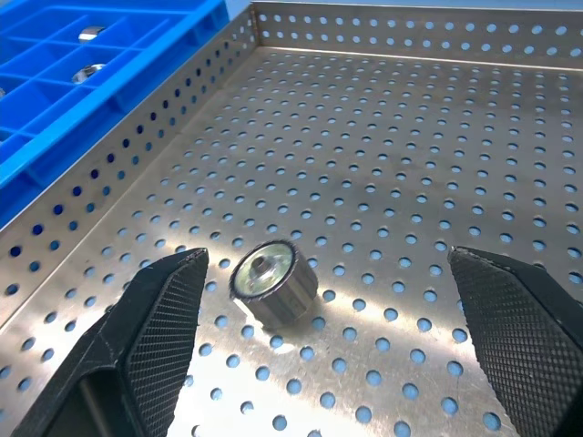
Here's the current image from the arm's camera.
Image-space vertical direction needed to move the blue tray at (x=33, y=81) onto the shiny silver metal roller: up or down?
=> down
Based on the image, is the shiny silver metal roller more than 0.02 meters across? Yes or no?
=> yes
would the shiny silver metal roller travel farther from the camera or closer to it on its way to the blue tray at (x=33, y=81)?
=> farther
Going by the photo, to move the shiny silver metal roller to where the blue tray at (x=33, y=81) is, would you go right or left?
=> left
